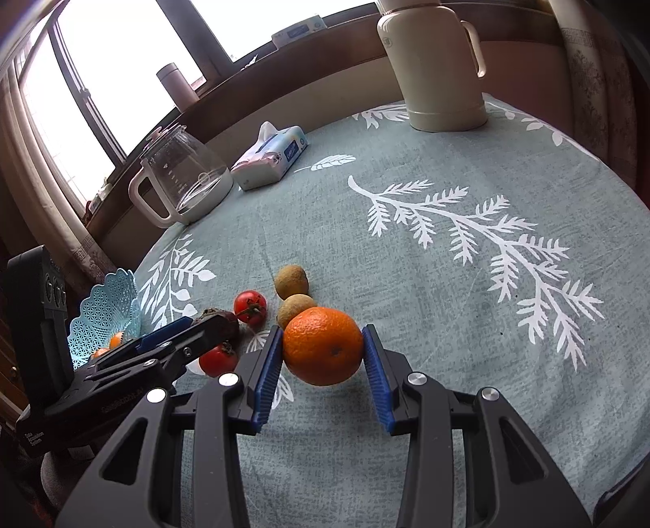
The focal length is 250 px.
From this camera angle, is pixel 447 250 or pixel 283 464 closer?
pixel 283 464

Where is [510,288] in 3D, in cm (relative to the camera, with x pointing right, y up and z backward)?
(11.2, -1.2, -11.9)

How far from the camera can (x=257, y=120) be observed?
52.7 centimetres

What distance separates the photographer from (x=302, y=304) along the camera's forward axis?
15.9 centimetres

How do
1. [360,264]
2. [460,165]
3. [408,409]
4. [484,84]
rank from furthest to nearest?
[484,84], [460,165], [360,264], [408,409]

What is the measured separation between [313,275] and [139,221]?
0.866 metres

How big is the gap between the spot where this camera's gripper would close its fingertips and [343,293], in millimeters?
52

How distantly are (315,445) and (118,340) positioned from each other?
0.948ft

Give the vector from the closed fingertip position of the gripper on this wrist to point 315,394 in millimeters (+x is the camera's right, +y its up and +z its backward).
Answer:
(-6, -39, -6)

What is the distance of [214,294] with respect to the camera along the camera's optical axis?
25.0 cm

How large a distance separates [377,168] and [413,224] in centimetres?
10.6

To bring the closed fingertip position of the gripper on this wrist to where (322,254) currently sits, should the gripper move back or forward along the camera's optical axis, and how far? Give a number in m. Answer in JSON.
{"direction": "forward", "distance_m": 0.083}

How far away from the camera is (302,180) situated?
12.66 inches

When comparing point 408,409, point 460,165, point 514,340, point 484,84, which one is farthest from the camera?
point 484,84

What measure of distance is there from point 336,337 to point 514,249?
0.431 ft

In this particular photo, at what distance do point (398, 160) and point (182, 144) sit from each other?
0.395 metres

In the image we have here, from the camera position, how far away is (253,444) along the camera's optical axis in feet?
0.412

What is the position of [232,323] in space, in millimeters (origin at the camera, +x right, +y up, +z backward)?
(-68, -42, -178)

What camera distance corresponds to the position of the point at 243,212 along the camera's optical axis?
0.337 m

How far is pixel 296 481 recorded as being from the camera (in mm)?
99

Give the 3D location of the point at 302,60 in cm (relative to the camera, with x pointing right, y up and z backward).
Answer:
(-4.7, 47.2, -42.1)

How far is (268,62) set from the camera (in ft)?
1.384

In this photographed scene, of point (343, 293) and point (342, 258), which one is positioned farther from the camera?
point (342, 258)

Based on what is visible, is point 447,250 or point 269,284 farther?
point 269,284

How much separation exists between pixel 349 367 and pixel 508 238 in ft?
0.452

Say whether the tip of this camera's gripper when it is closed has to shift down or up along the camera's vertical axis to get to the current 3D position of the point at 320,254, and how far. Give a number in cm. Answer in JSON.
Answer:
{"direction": "up", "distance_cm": 4.9}

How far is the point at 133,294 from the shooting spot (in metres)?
0.303
